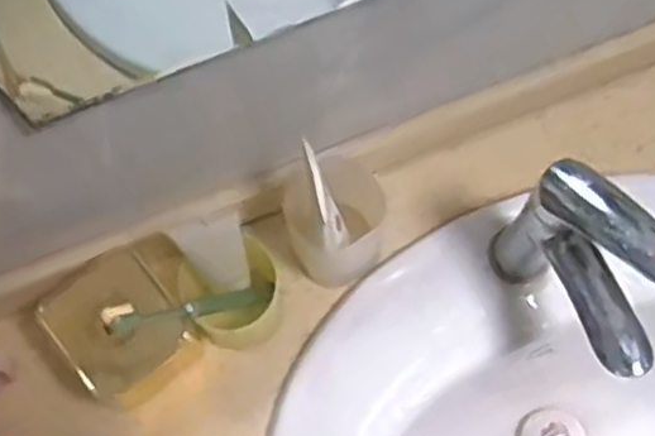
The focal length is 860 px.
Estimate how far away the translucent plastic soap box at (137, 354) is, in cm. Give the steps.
Edges: (80, 269), (168, 383)
Physical span ≈ 11.4 cm
Span in the image = √((168 − 80)² + (383 − 269)²) = 144 px
Depth = focal length × physical span / span in the image = 860 × 11.4 / 144 = 68.1 cm
